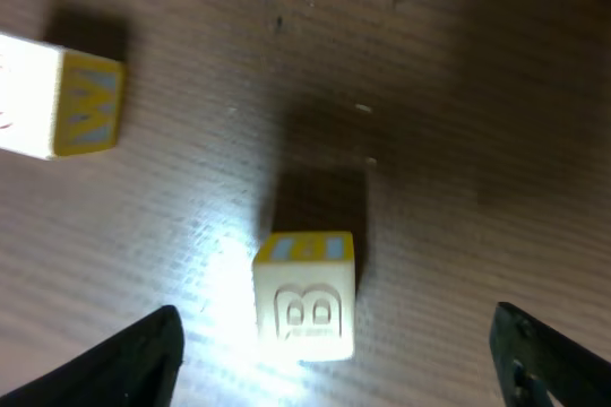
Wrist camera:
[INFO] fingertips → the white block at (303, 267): 2 centimetres
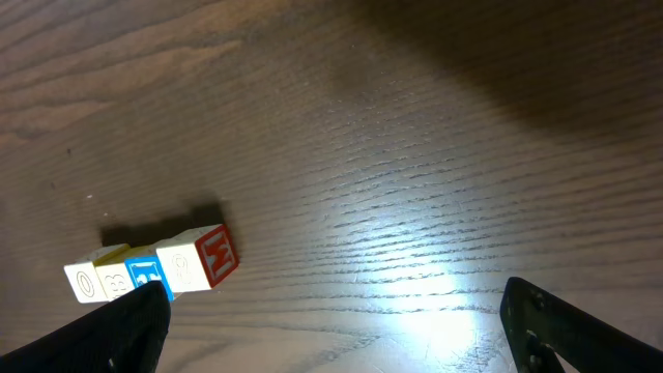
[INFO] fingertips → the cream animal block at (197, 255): 12 centimetres
